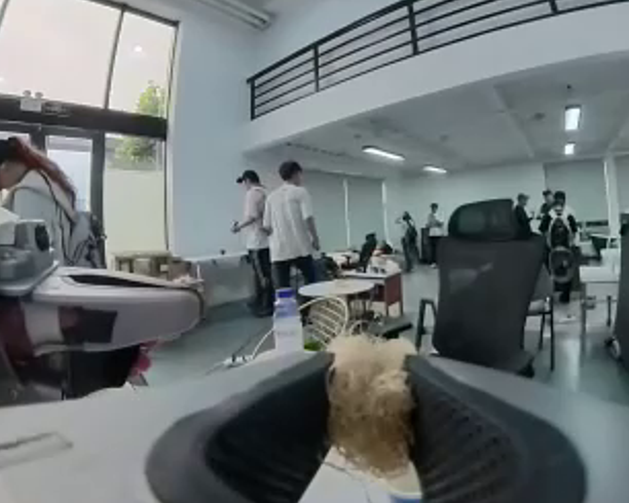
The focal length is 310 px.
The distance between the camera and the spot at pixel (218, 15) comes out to 14.8 feet.
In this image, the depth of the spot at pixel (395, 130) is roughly 15.2 feet.
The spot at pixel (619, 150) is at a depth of 12.5 feet.
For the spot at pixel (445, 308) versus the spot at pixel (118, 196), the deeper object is the spot at pixel (118, 196).
